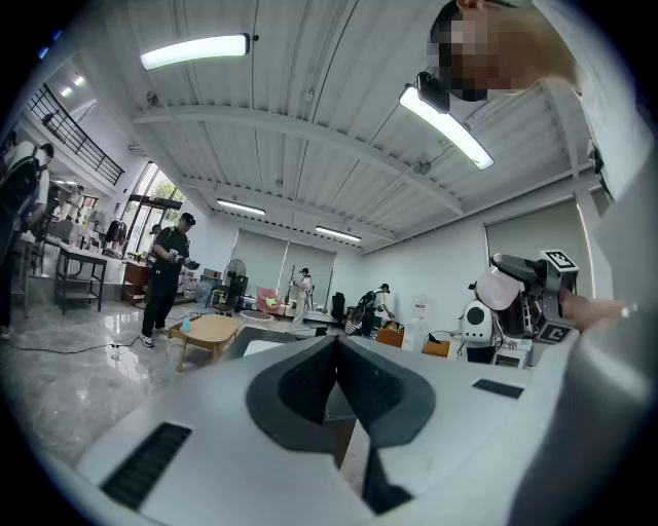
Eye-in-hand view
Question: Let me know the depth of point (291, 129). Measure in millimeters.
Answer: 1358

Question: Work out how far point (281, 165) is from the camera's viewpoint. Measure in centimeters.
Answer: 219.2

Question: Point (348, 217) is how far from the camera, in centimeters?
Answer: 349.4

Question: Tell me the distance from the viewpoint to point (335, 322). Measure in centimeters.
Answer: 466.6

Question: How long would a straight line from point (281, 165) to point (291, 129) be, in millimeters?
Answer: 918

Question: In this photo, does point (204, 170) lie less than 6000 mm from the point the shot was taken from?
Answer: Yep.

